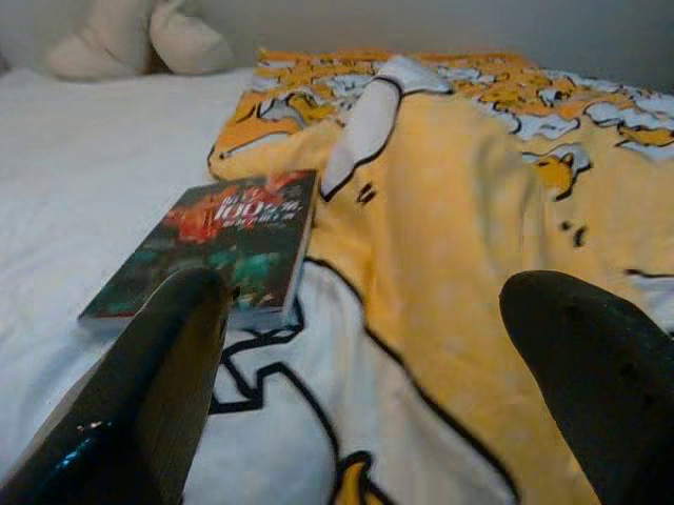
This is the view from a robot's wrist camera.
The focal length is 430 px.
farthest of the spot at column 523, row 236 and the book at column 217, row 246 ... the book at column 217, row 246
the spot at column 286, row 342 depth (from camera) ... 25.4 cm
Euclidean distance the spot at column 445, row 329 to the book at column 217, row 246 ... 18.8 cm
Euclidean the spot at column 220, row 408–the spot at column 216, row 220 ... 17.7 cm
